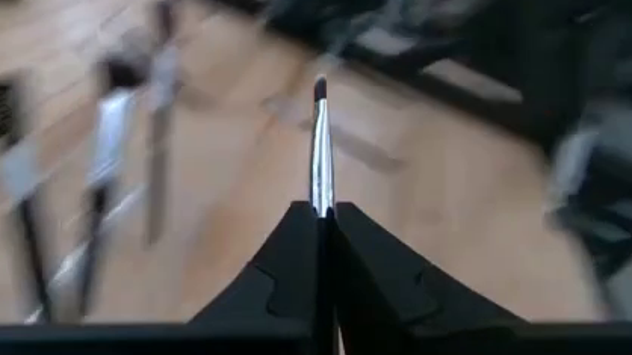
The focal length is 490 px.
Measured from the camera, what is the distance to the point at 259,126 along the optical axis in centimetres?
46.2

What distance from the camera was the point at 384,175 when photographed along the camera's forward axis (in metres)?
0.48

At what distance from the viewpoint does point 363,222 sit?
9.5 cm

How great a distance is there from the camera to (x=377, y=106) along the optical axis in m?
0.60

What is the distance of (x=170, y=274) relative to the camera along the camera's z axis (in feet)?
0.97

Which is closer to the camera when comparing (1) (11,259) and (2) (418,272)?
(2) (418,272)

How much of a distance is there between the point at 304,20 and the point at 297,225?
1.976 ft

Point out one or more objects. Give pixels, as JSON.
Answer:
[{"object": "thin brush", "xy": [321, 156]}]

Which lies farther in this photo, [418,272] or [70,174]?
[70,174]

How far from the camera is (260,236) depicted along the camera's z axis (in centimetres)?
35.0

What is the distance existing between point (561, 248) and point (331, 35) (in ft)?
1.24

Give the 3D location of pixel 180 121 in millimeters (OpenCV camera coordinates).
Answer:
(-119, -49, 419)

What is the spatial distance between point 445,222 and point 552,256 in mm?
115

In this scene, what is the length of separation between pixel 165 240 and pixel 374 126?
0.31 m

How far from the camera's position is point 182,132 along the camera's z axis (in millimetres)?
409

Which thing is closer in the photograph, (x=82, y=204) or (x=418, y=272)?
(x=418, y=272)

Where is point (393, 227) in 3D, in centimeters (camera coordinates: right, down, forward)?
(6.4, 4.1, 42.1)

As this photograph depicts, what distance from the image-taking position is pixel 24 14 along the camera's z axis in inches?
17.91
